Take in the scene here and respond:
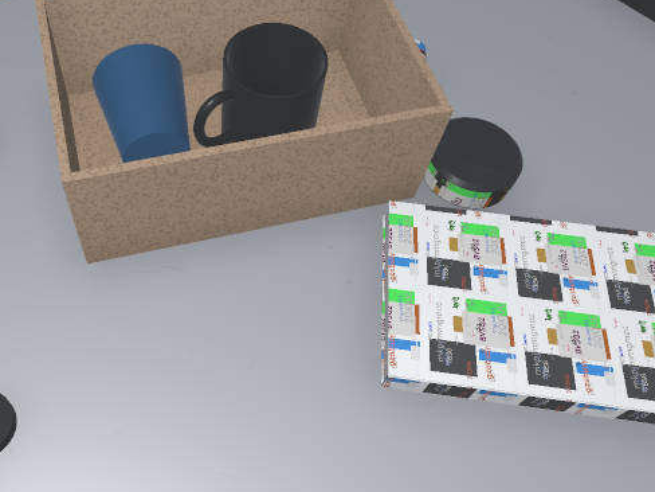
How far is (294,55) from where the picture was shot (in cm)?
61.6

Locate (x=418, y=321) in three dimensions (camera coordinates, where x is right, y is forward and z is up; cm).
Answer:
(6.8, 55.0, -5.9)

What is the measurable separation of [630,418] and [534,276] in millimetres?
123

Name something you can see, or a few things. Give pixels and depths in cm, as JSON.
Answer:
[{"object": "can", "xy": [474, 164], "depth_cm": 62.6}, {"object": "book", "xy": [534, 316], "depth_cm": 56.9}]

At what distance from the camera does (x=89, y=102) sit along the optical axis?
0.64 metres

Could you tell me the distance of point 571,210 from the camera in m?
0.66

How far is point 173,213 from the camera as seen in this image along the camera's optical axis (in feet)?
1.75

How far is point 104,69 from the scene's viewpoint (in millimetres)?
572

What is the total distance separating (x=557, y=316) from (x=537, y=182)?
0.501ft

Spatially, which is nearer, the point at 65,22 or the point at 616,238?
the point at 65,22

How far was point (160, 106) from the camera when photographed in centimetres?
55.6

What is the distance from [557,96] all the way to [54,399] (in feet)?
1.86

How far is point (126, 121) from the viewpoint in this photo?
55.0 centimetres

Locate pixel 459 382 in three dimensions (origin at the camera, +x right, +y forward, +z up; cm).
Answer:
(9.6, 53.1, -10.0)

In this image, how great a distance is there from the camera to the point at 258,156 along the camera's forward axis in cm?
50.6

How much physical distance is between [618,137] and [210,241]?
0.42 metres
